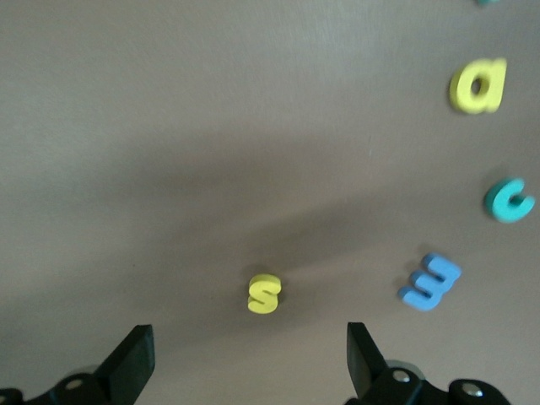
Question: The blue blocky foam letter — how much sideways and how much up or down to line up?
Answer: Needs 11.1 centimetres to the right and 0.9 centimetres up to point at the blue blocky foam letter.

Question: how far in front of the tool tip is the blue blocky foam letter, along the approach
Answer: 4.6 centimetres or so.

